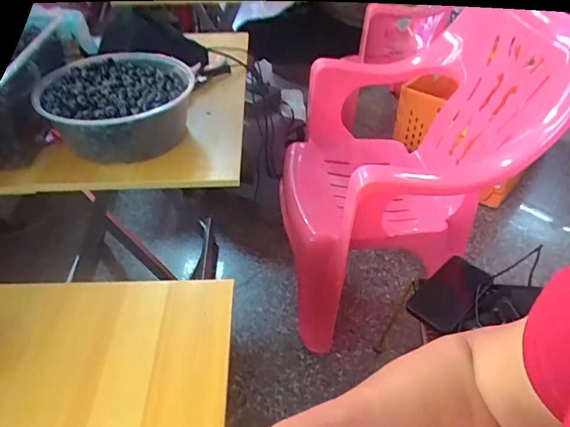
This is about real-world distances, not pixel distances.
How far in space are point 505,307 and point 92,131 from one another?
65.8cm

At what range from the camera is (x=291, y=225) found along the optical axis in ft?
3.319

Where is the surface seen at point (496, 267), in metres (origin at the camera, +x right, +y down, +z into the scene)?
(0.546, 0.139, 1.188)

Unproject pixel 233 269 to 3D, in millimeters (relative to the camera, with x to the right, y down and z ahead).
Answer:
(-137, 150, 1236)

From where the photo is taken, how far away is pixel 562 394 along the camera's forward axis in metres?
0.263

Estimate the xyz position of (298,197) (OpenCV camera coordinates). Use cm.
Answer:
(3.0, -3.6, 105.0)

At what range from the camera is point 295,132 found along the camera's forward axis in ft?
4.585

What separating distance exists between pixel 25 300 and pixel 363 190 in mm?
490

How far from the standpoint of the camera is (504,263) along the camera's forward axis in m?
1.197

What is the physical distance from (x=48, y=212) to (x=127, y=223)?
0.252 m

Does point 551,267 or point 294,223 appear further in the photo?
point 551,267

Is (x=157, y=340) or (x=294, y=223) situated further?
(x=294, y=223)

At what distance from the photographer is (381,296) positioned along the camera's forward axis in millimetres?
1167

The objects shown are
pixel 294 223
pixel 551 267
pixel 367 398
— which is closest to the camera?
pixel 367 398

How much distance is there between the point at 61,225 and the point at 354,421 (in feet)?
3.820

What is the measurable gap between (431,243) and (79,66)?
2.419 feet

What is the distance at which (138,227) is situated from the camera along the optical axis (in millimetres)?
1430

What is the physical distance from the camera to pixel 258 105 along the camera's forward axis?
1.135m

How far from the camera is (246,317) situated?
1136mm

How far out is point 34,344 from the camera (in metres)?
0.473

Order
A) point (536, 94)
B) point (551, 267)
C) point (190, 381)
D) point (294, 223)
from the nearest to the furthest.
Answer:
point (190, 381) → point (536, 94) → point (294, 223) → point (551, 267)

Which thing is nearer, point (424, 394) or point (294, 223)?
point (424, 394)

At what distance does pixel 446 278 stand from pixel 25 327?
609 millimetres
